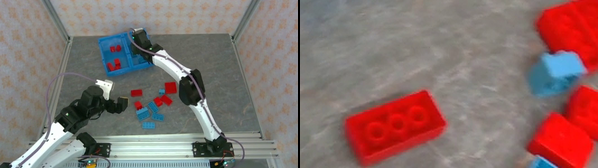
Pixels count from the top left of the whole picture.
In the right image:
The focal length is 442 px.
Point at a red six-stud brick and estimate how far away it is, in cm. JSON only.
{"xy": [395, 125], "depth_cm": 30.6}
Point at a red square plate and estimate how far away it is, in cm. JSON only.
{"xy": [585, 33], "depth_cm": 38.0}
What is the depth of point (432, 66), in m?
0.354
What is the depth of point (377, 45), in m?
0.350
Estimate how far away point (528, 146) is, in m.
0.338
